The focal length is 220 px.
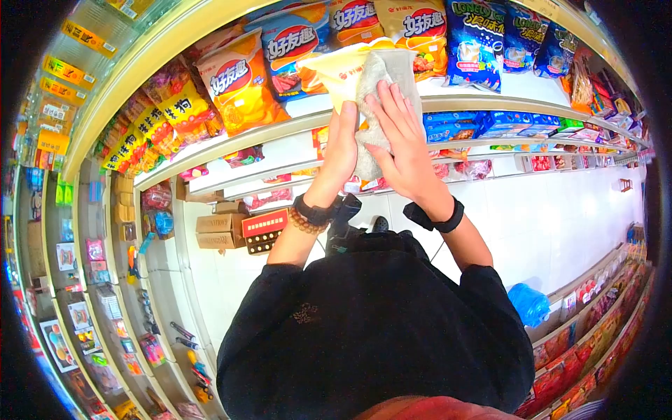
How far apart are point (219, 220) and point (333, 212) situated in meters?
1.294

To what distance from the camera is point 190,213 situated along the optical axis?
6.097ft

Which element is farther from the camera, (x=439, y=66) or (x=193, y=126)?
(x=193, y=126)

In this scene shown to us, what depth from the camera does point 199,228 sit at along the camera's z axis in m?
1.451

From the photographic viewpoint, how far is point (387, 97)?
251 mm

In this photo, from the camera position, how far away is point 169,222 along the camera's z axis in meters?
1.624

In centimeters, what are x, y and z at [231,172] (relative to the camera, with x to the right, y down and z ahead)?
(-45.6, -18.6, 90.0)

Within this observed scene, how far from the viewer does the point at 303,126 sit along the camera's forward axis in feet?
1.569

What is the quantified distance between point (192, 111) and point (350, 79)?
0.373 meters

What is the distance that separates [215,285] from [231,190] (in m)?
1.259

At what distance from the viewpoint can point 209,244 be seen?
144.1cm

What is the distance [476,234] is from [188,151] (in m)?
0.741

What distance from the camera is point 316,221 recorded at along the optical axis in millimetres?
354

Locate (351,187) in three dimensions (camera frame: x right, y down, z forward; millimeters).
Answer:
(116, -148, 1253)

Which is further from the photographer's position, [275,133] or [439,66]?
[275,133]

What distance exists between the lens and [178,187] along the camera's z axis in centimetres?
116.0

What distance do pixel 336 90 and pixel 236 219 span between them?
1.397 meters

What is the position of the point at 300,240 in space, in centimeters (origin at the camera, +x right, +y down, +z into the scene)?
(-5.3, 4.8, 36.9)

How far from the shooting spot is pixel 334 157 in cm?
28.6

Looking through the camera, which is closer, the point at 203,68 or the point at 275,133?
the point at 203,68

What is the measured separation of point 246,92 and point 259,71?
0.049 m
